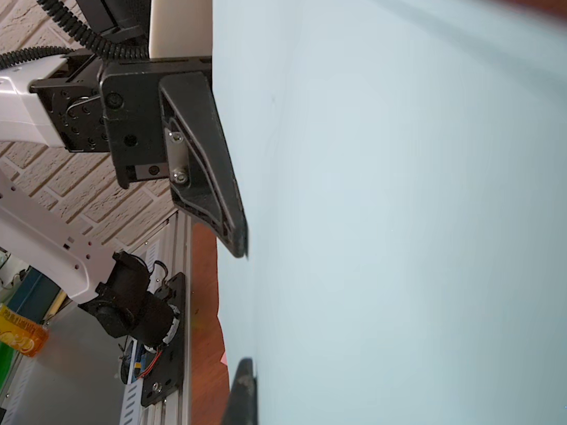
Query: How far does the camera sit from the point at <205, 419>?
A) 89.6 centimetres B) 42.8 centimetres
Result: B)
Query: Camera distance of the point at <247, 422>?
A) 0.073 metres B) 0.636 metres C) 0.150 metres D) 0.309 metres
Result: A)
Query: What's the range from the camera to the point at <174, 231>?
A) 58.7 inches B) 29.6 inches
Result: B)
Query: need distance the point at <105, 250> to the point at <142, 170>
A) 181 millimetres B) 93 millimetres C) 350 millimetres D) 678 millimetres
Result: C)
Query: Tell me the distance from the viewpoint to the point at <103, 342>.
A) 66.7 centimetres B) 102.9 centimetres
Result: A)
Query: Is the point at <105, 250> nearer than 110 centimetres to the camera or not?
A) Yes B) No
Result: A)
